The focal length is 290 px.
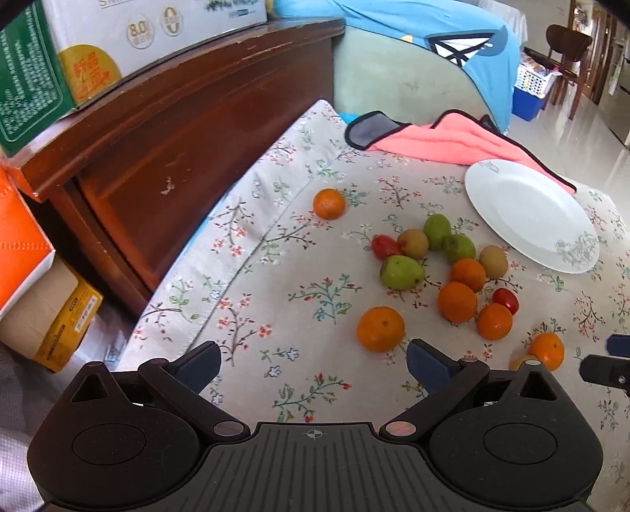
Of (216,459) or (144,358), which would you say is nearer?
(216,459)

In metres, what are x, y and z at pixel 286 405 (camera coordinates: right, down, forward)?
(-0.020, 0.092, 0.187)

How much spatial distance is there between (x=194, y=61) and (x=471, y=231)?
0.990 ft

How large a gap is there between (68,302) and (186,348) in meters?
0.211

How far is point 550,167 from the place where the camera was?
37.79 inches

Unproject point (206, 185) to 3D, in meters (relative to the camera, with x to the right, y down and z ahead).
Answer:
(-0.106, -0.084, 0.263)

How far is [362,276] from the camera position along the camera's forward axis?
24.8cm

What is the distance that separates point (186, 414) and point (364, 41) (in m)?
0.533

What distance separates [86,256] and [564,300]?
1.698ft

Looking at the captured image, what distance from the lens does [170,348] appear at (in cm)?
20.4

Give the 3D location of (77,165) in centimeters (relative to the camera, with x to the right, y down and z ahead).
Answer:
(-14.3, -6.4, 12.4)

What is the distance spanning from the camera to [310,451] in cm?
5.1

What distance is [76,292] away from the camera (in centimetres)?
27.6

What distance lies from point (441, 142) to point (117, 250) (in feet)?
1.326

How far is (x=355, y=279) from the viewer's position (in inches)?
9.71

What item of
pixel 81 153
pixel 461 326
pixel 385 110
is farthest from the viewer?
pixel 385 110

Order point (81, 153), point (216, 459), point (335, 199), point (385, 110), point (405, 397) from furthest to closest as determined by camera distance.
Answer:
point (385, 110)
point (335, 199)
point (405, 397)
point (81, 153)
point (216, 459)

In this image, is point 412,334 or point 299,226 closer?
point 412,334

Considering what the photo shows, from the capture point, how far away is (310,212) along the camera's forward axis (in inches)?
11.90

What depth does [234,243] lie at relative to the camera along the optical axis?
0.844ft

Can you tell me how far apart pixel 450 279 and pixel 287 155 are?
224 millimetres

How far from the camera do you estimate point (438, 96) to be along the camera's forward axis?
39.2 cm

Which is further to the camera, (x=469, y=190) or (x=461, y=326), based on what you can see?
(x=469, y=190)
